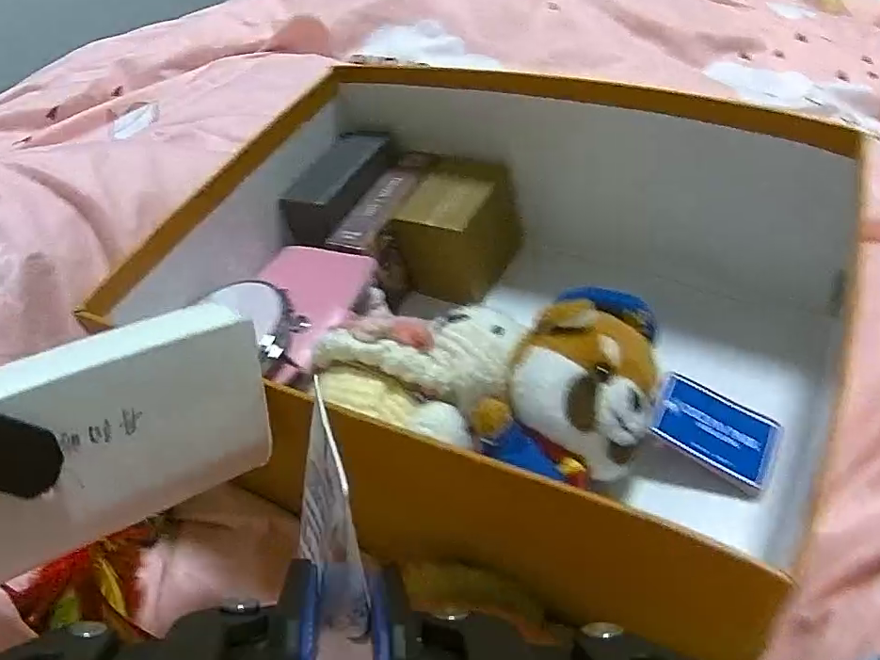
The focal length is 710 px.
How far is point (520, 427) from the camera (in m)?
0.264
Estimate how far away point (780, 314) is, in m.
0.317
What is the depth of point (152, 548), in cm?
31.6
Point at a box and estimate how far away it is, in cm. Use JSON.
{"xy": [456, 231], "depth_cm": 34.7}
